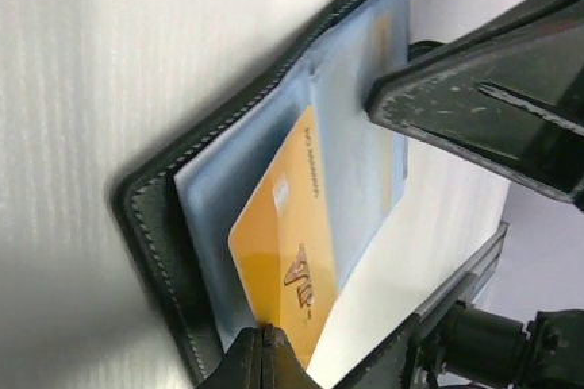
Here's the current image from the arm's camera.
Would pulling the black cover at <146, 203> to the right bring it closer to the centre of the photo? yes
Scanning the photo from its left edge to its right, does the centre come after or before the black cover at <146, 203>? after
